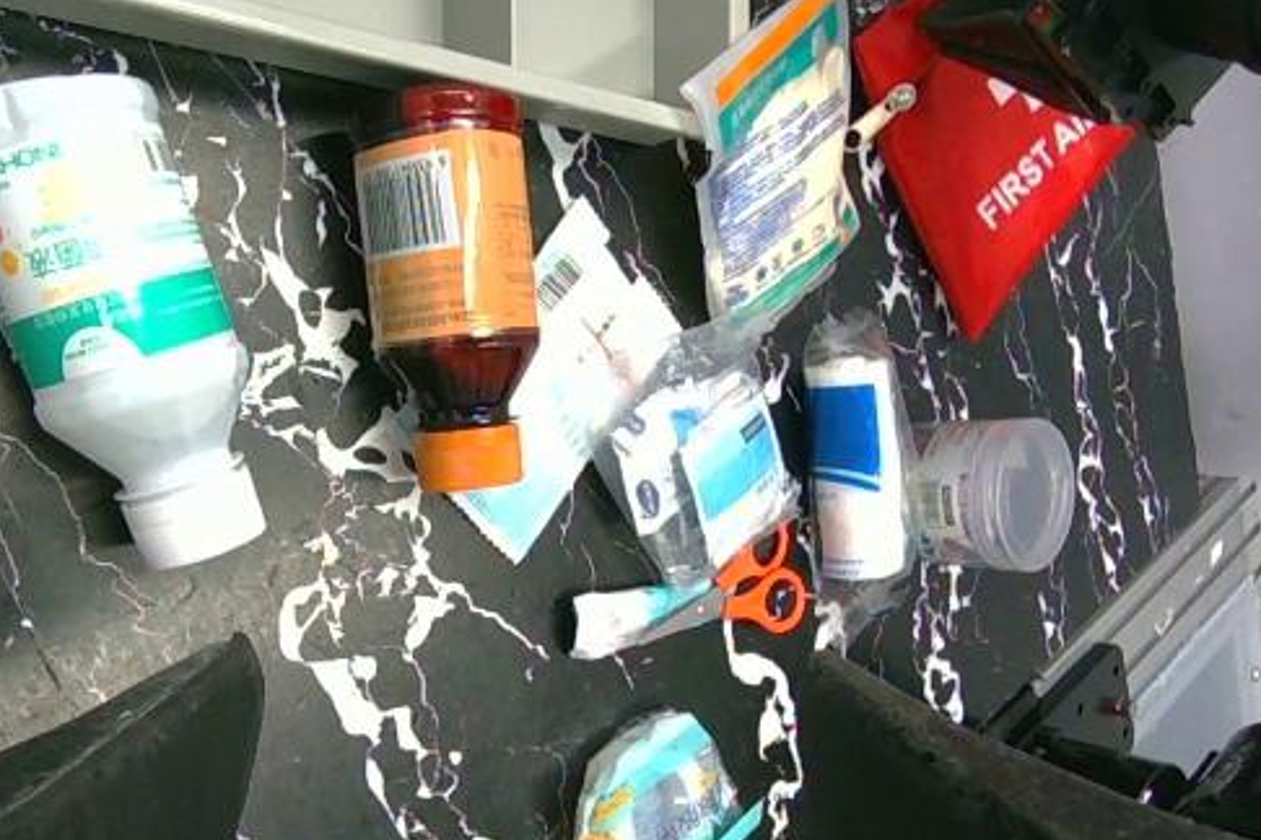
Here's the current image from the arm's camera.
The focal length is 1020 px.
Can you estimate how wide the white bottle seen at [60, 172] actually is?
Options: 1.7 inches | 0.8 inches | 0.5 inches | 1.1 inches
1.7 inches

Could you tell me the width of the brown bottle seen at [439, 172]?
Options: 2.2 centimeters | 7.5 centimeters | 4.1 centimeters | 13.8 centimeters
4.1 centimeters

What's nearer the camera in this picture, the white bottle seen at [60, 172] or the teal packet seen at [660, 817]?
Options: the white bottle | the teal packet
the white bottle

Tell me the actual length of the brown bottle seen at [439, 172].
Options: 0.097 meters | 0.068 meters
0.097 meters

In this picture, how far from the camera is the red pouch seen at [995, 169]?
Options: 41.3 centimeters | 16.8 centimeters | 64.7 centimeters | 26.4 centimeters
41.3 centimeters

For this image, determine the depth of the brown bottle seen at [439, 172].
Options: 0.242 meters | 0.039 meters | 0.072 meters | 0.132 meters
0.242 meters

